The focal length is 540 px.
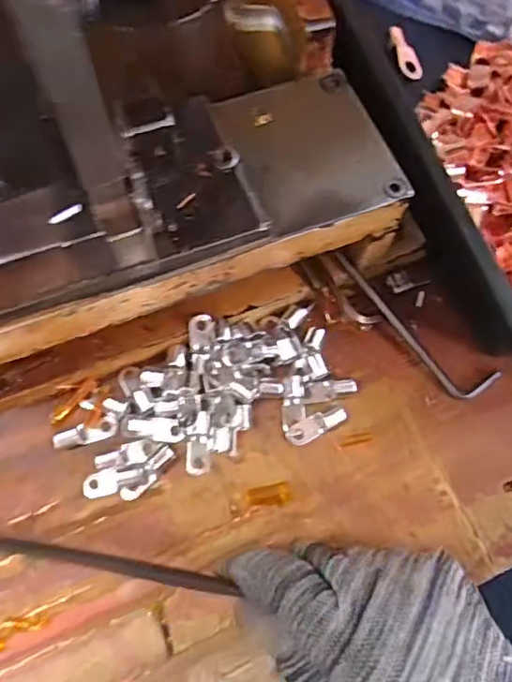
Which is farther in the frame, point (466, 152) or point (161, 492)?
point (466, 152)

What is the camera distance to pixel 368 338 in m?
0.32

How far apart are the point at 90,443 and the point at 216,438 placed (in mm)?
67

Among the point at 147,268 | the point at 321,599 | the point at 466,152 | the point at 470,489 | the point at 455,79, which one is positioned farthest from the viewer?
the point at 455,79

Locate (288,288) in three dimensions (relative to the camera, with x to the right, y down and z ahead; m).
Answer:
(0.019, -0.031, 0.313)

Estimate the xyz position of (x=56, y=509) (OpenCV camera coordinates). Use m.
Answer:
(-0.103, 0.087, 0.279)

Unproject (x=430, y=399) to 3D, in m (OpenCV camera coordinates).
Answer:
(0.099, 0.033, 0.305)

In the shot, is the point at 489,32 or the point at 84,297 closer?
the point at 84,297

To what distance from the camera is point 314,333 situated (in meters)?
0.31

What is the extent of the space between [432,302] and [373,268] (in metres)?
0.04

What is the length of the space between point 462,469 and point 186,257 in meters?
0.19

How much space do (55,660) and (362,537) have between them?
6.26 inches

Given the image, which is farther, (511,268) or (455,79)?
(455,79)

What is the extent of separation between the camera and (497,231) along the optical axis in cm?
32.0

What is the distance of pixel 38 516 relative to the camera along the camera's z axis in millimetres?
276

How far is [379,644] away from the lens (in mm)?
182

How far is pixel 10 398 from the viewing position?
0.29m

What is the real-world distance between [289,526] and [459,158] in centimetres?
24.2

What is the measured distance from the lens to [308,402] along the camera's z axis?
0.989 feet

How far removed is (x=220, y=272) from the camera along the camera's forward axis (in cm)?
25.1

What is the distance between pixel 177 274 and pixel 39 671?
195 millimetres

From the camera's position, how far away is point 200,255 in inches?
9.20

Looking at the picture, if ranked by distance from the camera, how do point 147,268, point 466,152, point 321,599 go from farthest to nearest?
point 466,152 > point 147,268 > point 321,599
